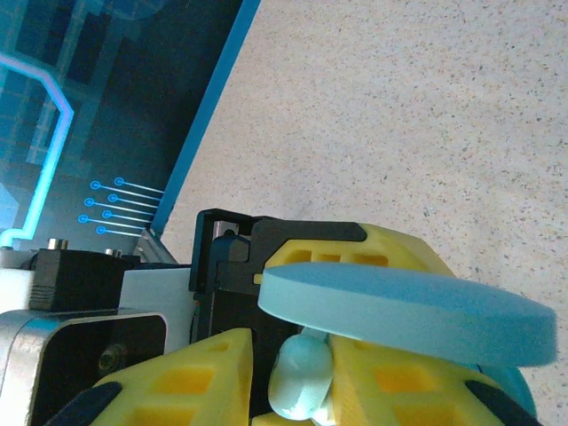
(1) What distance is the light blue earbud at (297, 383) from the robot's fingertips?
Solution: Roughly 14mm.
